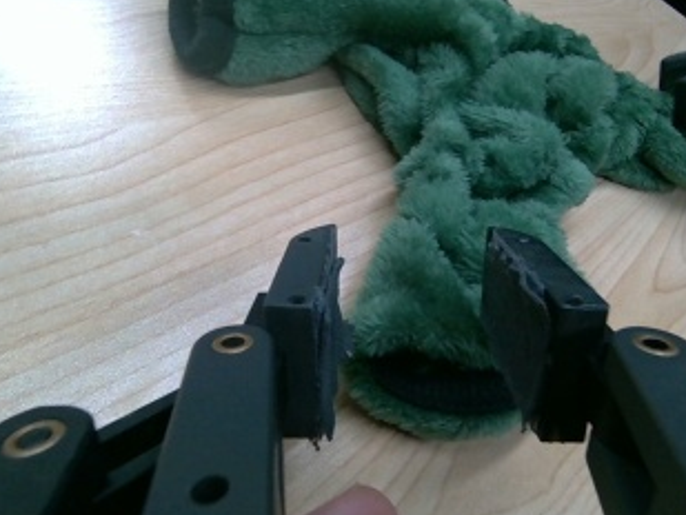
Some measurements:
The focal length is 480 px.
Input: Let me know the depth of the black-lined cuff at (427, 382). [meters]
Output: 0.115
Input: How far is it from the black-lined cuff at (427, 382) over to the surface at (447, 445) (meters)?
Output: 0.015
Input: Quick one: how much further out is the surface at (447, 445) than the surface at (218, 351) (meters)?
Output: 0.044
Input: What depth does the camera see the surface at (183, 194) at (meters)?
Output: 0.131
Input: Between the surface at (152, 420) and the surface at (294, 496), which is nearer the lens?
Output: surface at (152, 420)
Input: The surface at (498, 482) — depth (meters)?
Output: 0.111
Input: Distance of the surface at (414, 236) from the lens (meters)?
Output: 0.113
